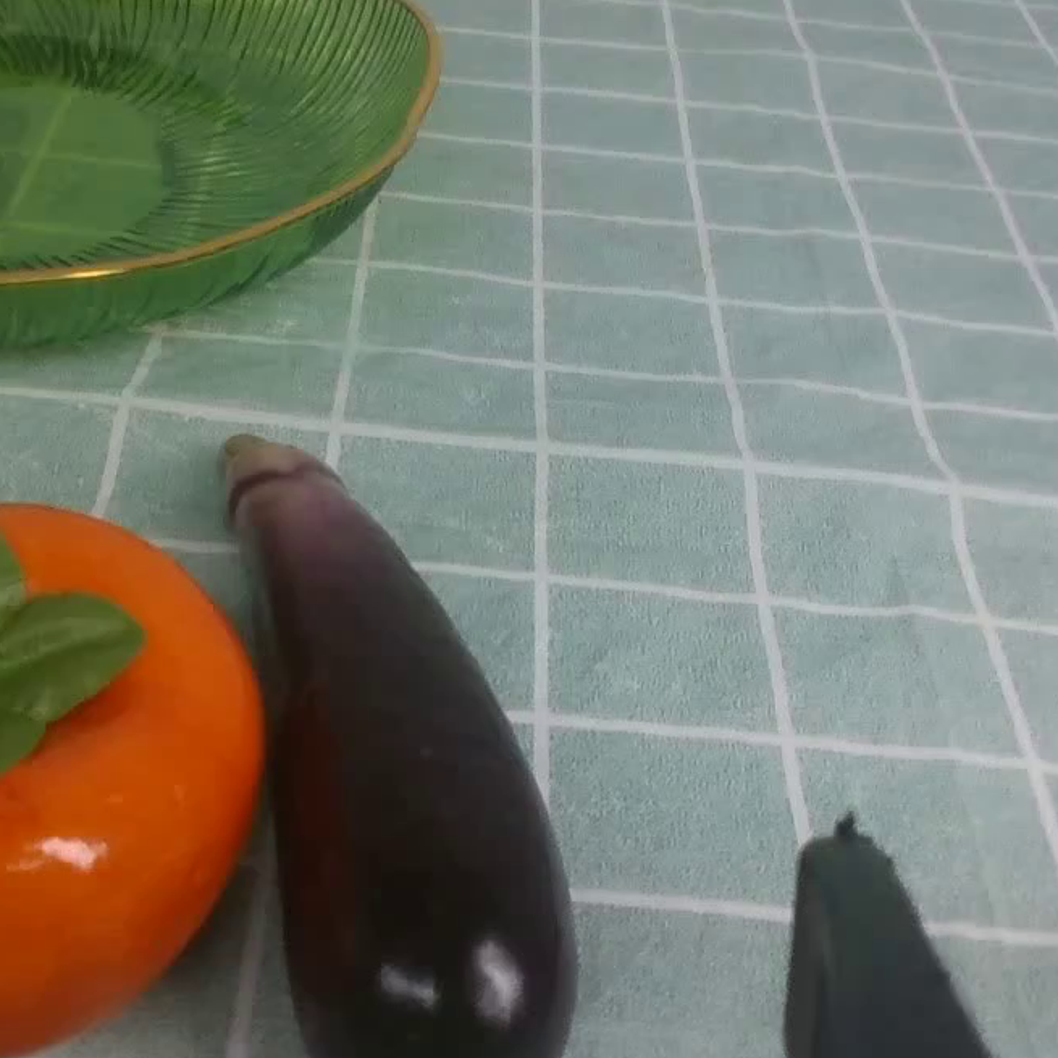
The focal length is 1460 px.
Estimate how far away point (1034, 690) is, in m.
0.29
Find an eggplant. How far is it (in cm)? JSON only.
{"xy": [425, 898], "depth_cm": 18.4}
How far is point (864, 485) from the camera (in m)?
0.34
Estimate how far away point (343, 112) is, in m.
0.42
